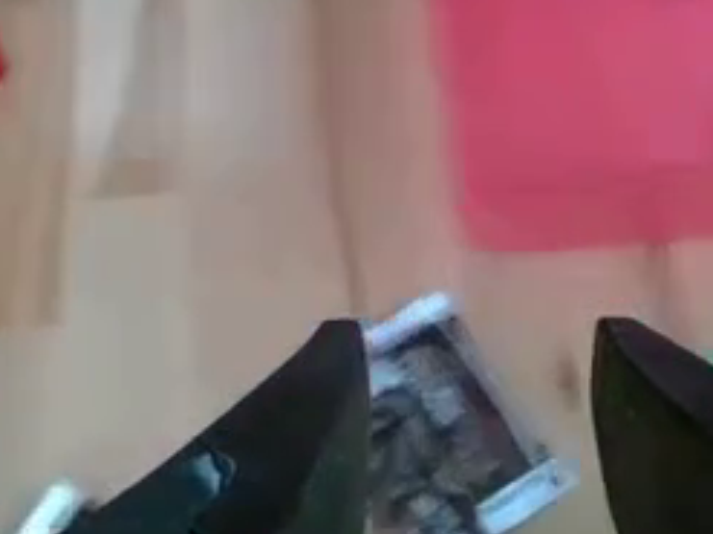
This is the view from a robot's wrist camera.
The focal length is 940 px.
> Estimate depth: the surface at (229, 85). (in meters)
The depth is 0.370 m.
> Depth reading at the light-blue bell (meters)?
No light-blue bell in view, so I can't say.
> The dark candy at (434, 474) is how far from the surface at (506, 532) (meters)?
Somewhere around 0.030 m.
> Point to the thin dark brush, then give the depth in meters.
I can't answer that: there isn't a thin dark brush in the photo.
